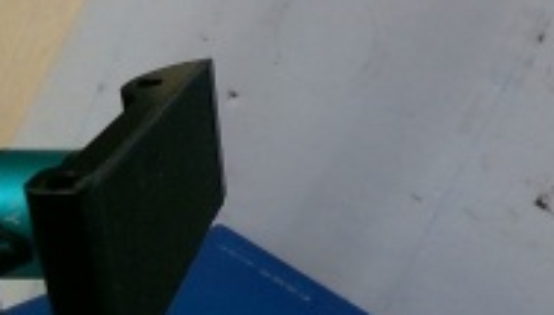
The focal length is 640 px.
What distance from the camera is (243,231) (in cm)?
32.2

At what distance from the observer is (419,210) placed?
296 mm

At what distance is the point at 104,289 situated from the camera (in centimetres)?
7.6

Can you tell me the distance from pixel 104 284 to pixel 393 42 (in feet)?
0.785

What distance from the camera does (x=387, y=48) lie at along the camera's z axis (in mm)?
295

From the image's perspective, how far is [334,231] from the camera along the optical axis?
0.309 m

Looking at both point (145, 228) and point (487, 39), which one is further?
point (487, 39)

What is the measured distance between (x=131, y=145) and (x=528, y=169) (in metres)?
0.238

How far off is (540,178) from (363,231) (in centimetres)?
8.6

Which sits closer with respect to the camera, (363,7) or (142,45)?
(363,7)

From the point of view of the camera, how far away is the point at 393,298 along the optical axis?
0.302 meters

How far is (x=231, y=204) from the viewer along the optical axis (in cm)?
32.3

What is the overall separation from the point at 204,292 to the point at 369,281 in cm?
8.5

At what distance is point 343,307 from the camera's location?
297 mm

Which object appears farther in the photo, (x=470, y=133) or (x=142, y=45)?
(x=142, y=45)

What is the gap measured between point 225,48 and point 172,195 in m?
0.236

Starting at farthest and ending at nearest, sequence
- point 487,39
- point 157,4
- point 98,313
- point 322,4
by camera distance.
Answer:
1. point 157,4
2. point 322,4
3. point 487,39
4. point 98,313

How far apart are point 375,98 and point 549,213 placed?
0.315ft

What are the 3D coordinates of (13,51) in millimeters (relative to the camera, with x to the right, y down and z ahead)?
(-140, -59, 376)

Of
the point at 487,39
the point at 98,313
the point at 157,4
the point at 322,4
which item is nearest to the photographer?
the point at 98,313

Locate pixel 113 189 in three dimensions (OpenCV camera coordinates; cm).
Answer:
(-1.7, 0.3, 7.6)

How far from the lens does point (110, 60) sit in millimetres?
339

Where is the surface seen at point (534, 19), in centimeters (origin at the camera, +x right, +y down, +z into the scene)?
(11.7, -6.3, 27.3)
